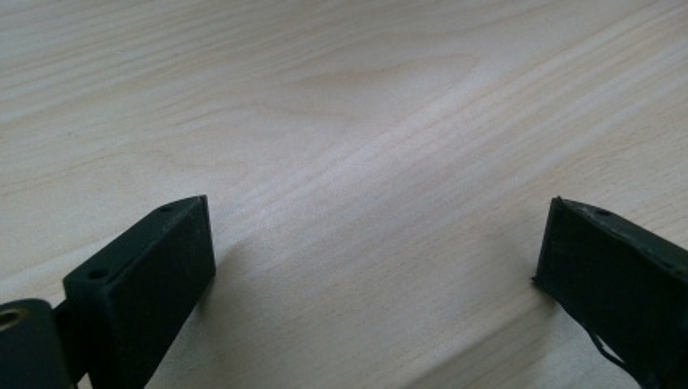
How far from the camera would you say point <245, 211> is? 111 mm
How far off is point <645, 170> from whoever took this picture? 117 mm
Estimate the real-world distance between point <645, 170> and point <28, 289>. 196 mm
From the camera, how far is point <28, 289>? 101 mm
Let me know the depth of point <526, 297>. 99 mm
Point <72, 195> vs point <234, 360>: how much deeper into the scene is the first? 22 mm
